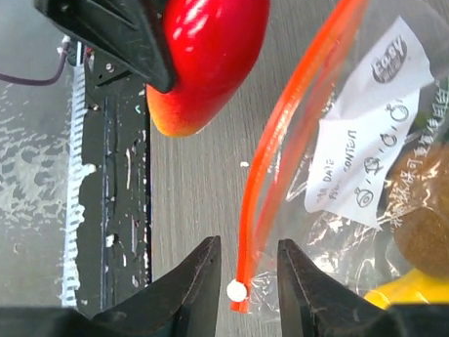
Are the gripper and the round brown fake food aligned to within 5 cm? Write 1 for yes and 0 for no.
0
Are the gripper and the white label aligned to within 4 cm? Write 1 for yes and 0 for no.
0
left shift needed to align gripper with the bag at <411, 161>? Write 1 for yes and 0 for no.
0
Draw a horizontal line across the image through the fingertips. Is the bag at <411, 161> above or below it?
above
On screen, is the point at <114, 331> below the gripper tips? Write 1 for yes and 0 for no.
1
